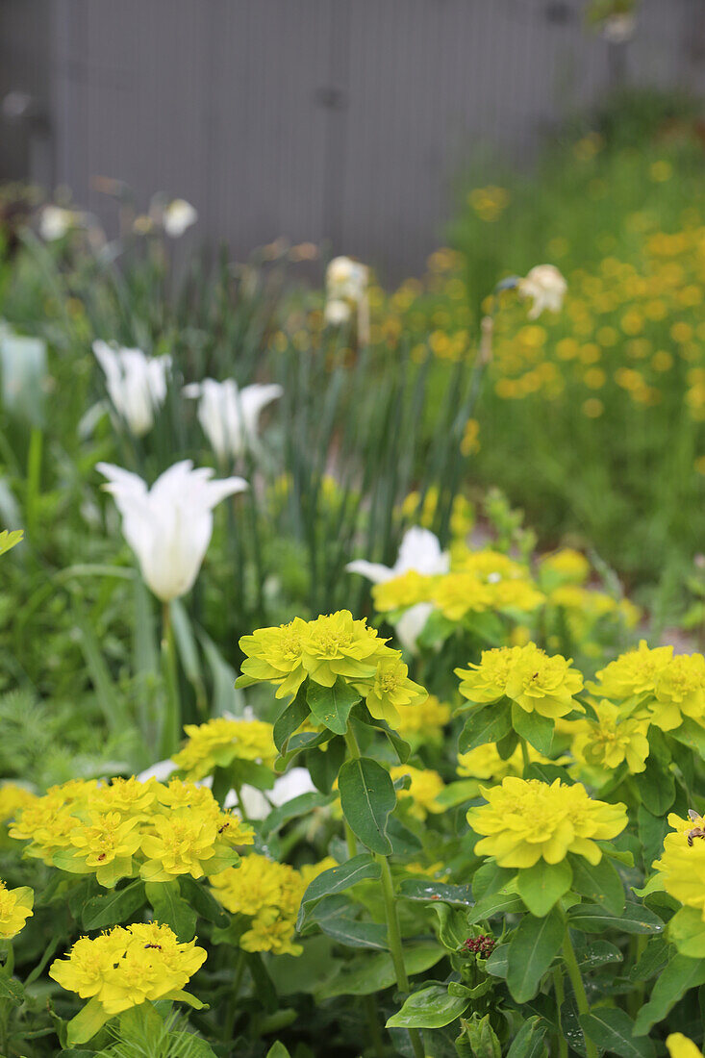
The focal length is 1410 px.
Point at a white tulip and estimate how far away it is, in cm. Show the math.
Pixel: (168, 520)
Opposite edges: (168, 468), (169, 599)
Size in the image = √((169 - 168)² + (599 - 468)²) = 131 px
Real size ≈ 6.8 cm
Depth = focal length × real size / size in the image = 1410 × 6.8 / 131 = 73.2 cm
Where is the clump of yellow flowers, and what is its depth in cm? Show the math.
Pixel: (133, 829)
Opposite edges: (12, 825), (253, 836)
Size in the image = √((253 - 12)² + (836 - 825)²) = 241 px
Real size ≈ 8.7 cm
Depth = focal length × real size / size in the image = 1410 × 8.7 / 241 = 50.9 cm
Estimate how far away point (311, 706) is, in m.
0.492
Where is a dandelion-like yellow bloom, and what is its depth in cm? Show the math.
Pixel: (542, 822)
Opposite edges: (468, 820), (624, 822)
Size in the image = √((624 - 468)² + (822 - 820)²) = 156 px
Real size ≈ 5.1 cm
Depth = focal length × real size / size in the image = 1410 × 5.1 / 156 = 46.1 cm
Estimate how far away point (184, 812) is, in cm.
50.9
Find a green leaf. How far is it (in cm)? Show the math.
Pixel: (379, 971)
Opposite edges: (315, 994), (443, 948)
Size in the image = √((443 - 315)² + (994 - 948)²) = 136 px
Real size ≈ 5.4 cm
Depth = focal length × real size / size in the image = 1410 × 5.4 / 136 = 56.0 cm
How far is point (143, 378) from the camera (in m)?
0.942
